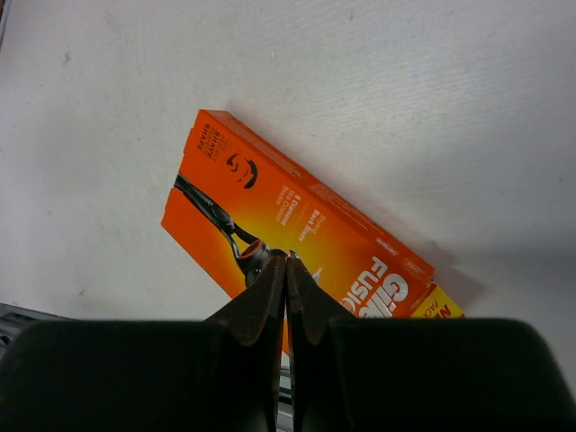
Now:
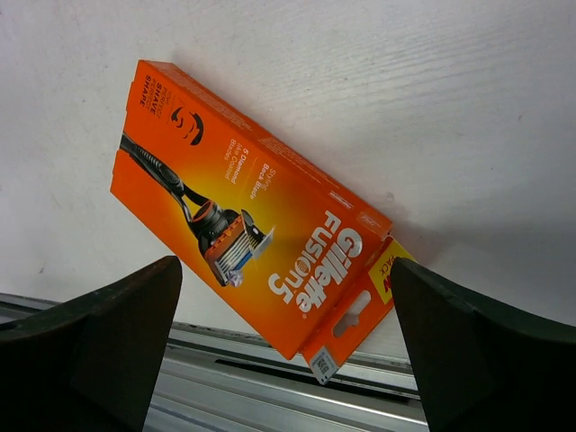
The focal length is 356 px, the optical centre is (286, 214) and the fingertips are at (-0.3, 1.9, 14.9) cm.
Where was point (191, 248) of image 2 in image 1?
[237, 283]
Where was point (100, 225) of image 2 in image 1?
[144, 254]
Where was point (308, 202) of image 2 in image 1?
[355, 247]
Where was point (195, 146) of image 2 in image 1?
[248, 189]
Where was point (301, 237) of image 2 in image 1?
[348, 279]
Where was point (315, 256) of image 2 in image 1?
[360, 297]
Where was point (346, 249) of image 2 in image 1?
[391, 293]
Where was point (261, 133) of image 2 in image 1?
[310, 180]
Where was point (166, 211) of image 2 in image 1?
[214, 247]
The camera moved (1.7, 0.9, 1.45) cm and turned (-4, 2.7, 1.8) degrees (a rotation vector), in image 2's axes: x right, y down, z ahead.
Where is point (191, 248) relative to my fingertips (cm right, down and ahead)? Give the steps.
In image 1: (237, 283)
Lens distortion: small
With the camera's turn undone = (237, 283) rotated by (4, -2.7, -1.8) degrees = (222, 260)
Disparity in x = 222 − 191 = 31 px
Pixels from centre = 222 − 286 = -64 px
Depth = (focal length × move right − pixels from centre × move ahead) ÷ disparity = (356 × 1.7 − (-64) × 1.45) ÷ 31 = (605.2 − (-92.8)) ÷ 31 = 698 ÷ 31 = 22.5 cm
Right of the camera = (x − centre x) × depth ÷ focal length = (191 − 286) × 22.5 ÷ 356 = -6.0 cm
Down from the camera = (y − centre y) × depth ÷ focal length = (248 − 214) × 22.5 ÷ 356 = 2.1 cm
Offset = (right, down, depth) − fingertips = (-6.0, 2.1, 22.5) − (-0.3, 1.9, 14.9) = (-5.7, 0.2, 7.6) cm
Between the fingers? no
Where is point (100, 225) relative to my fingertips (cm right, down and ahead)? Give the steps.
In image 1: (144, 254)
Lens distortion: small
With the camera's turn undone = (144, 254) rotated by (4, -2.7, -1.8) degrees = (126, 234)
Disparity in x = 126 − 100 = 26 px
Pixels from centre = 126 − 286 = -160 px
Depth = (focal length × move right − pixels from centre × move ahead) ÷ disparity = (356 × 1.7 − (-160) × 1.45) ÷ 26 = (605.2 − (-232)) ÷ 26 = 837.2 ÷ 26 = 32.2 cm
Right of the camera ≈ -17.0 cm
Down from the camera ≈ 1.0 cm
Offset = (right, down, depth) − fingertips = (-17.0, 1.0, 32.2) − (-0.3, 1.9, 14.9) = (-16.7, -0.9, 17.3) cm
Between the fingers? no
